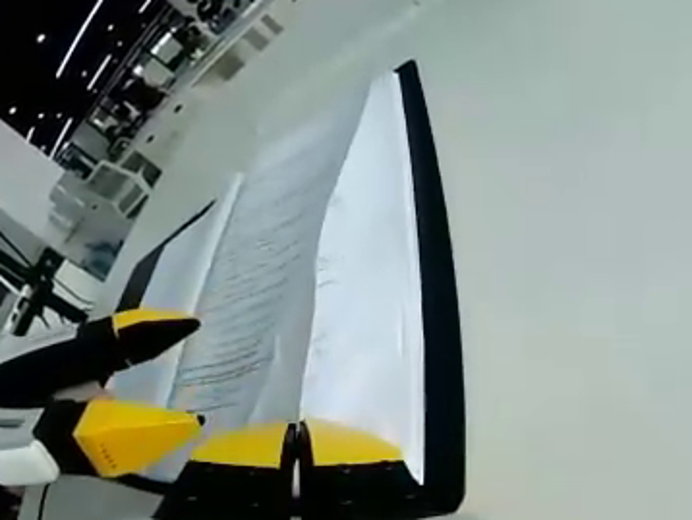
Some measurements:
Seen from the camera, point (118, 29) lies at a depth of 424.4 cm.
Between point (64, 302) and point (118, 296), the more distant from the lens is point (64, 302).
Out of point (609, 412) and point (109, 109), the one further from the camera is point (109, 109).
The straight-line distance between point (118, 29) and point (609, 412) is 605.0 cm.
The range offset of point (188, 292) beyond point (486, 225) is 15.3 cm.
